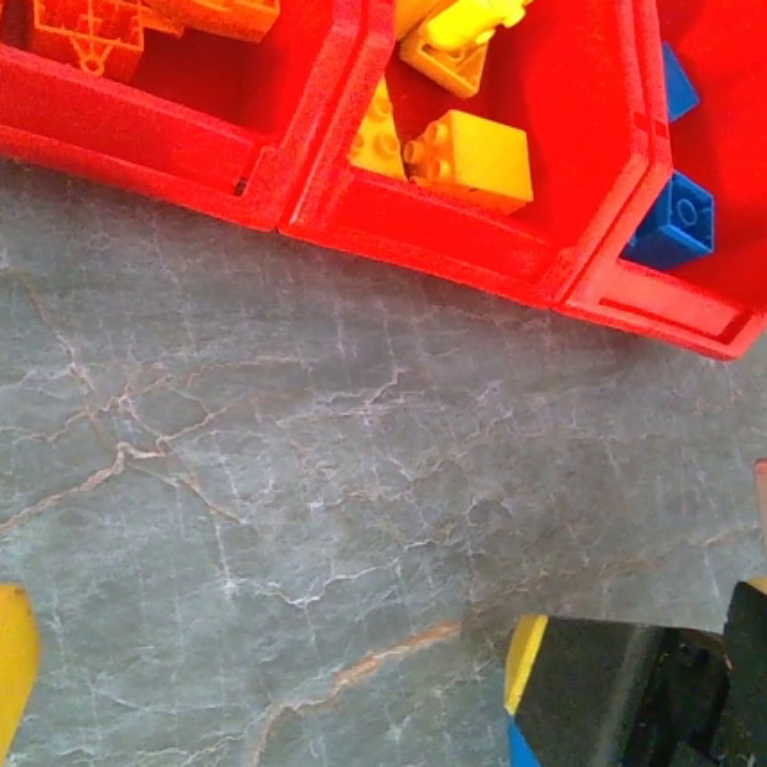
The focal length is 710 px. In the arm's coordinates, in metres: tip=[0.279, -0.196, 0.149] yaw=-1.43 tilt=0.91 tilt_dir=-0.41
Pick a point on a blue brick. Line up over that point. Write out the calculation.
Blue brick: at (672, 238)
Where the gripper would land: (119, 589)
Error right in the image ≈ 0.217 m
Error up in the image ≈ 0.146 m
Image right, in the arm's axes = (cos(yaw), sin(yaw)) = (cos(-1.43), sin(-1.43)) = (0.140, -0.990)
Image up, in the arm's axes = (-sin(yaw), cos(yaw)) = (0.990, 0.140)
Move = error right × image right + error up × image up = 0.217 × (0.140, -0.990) + 0.146 × (0.990, 0.140) = (0.175, -0.194) m
New position = tip + move = (0.279, -0.196) + (0.175, -0.194) = (0.454, -0.390) m
Distance to move = √(0.175² + (-0.194)²) = 0.261 m
Lined up before the move (within 0.02 m)? 0.261 ≥ 0.02, so no
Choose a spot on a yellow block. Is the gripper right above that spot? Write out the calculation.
Yellow block: at (469, 157)
Where the gripper would land: (119, 589)
Error right in the image ≈ 0.107 m
Error up in the image ≈ 0.157 m
Image right, in the arm's axes = (cos(yaw), sin(yaw)) = (cos(-1.43), sin(-1.43)) = (0.140, -0.990)
Image up, in the arm's axes = (-sin(yaw), cos(yaw)) = (0.990, 0.140)
Move = error right × image right + error up × image up = 0.107 × (0.140, -0.990) + 0.157 × (0.990, 0.140) = (0.170, -0.084) m
New position = tip + move = (0.279, -0.196) + (0.170, -0.084) = (0.449, -0.280) m
Distance to move = √(0.170² + (-0.084)²) = 0.190 m
Lined up (within 0.02 m)? 0.190 ≥ 0.02, so no
